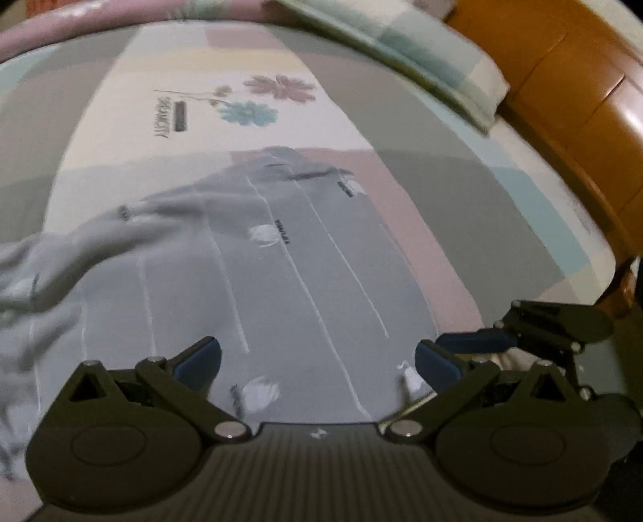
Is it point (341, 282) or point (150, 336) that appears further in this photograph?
point (341, 282)

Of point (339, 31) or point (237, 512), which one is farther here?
point (339, 31)

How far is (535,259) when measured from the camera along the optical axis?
13.06 inches

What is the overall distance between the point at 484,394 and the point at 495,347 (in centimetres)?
13.4

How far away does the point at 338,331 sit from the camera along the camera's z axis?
0.587ft

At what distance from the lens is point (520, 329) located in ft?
0.568

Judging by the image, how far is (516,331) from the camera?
174mm

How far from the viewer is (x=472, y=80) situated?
20.34 inches

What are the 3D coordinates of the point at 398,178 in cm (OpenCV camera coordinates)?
(8.8, -10.6, 31.6)

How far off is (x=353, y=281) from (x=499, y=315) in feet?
0.519

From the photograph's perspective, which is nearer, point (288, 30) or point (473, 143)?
point (473, 143)

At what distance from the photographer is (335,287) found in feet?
0.642

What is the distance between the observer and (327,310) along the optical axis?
184 mm

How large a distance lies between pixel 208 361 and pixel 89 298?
88mm

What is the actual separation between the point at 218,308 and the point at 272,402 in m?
0.059

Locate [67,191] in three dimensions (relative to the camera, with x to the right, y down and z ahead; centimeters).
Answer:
(-21.1, -6.8, 17.9)

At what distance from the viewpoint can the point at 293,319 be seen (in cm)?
17.3

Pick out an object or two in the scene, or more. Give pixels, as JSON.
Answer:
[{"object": "glossy orange-brown wooden headboard", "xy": [563, 92]}]
